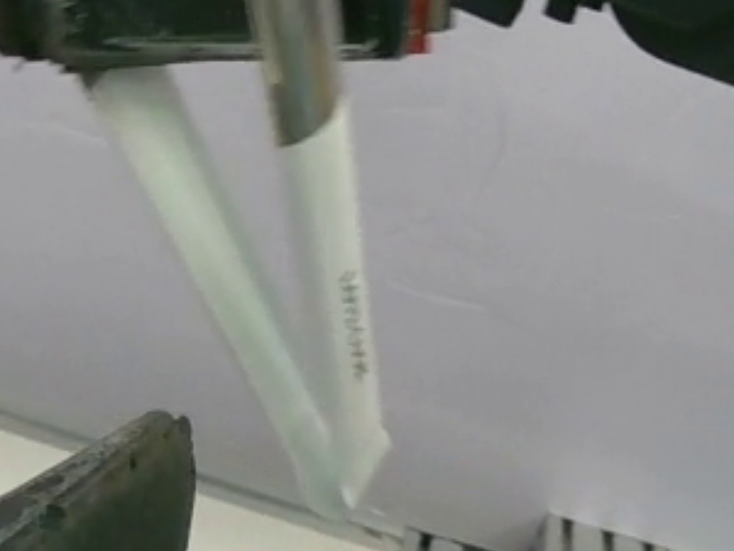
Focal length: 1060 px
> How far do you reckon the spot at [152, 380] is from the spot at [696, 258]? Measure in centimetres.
37.3
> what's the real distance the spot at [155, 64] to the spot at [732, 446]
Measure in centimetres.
57.1
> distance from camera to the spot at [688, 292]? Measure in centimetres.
65.2
